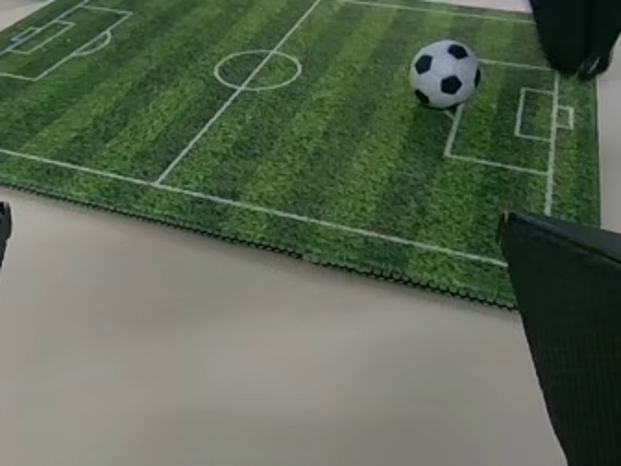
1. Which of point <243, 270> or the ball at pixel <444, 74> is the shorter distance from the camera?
Point <243, 270>.
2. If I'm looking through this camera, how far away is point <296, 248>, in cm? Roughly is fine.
19 cm.
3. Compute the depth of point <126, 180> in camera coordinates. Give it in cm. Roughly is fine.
21 cm.
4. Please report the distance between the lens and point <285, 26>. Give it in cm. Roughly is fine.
31 cm.
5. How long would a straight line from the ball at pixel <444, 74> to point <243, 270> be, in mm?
109 mm.
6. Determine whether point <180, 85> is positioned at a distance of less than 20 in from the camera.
Yes.
